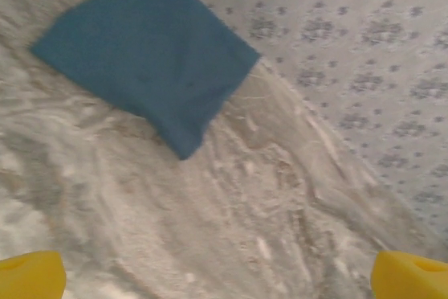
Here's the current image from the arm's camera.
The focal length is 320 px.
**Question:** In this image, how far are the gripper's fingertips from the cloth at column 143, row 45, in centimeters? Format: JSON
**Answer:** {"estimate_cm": 34.0}

